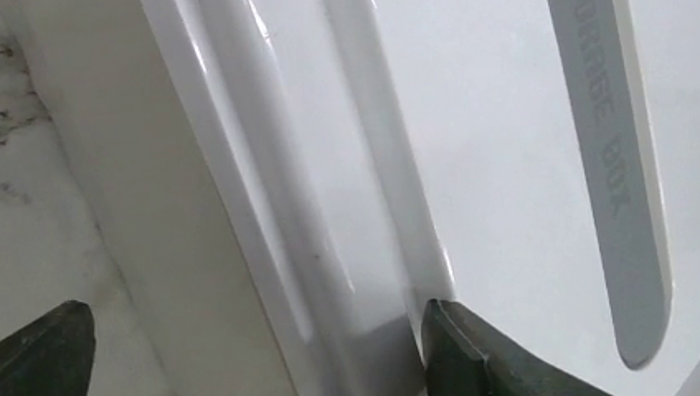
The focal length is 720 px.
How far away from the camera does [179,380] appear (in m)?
0.26

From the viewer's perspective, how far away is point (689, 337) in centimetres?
23.6

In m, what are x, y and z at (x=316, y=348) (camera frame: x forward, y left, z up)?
(0.137, 0.007, -0.029)

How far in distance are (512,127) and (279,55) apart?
6.5cm

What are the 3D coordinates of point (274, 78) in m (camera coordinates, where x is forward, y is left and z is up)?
(0.124, 0.013, 0.021)

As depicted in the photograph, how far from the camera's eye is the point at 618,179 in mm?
202

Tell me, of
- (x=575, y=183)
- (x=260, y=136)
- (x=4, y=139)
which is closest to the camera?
(x=260, y=136)

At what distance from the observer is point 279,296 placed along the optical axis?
0.13 m

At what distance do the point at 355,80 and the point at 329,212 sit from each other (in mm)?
26

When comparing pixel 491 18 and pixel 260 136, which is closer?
pixel 260 136

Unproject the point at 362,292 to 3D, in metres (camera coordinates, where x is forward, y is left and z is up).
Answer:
(0.139, -0.002, -0.018)

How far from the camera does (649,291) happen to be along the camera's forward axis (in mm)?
217

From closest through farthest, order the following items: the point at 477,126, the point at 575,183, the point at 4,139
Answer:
the point at 477,126 → the point at 575,183 → the point at 4,139

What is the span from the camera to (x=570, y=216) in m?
0.18

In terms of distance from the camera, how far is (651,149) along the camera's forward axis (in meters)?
0.21

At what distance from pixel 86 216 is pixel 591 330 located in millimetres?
173

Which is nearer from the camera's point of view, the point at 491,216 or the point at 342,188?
the point at 342,188

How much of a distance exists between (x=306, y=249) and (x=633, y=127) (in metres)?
0.12

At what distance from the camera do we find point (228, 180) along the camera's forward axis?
127mm

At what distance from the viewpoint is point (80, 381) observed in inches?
5.41

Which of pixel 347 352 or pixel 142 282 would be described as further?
pixel 142 282

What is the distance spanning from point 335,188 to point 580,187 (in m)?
0.08

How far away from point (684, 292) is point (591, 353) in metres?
0.06
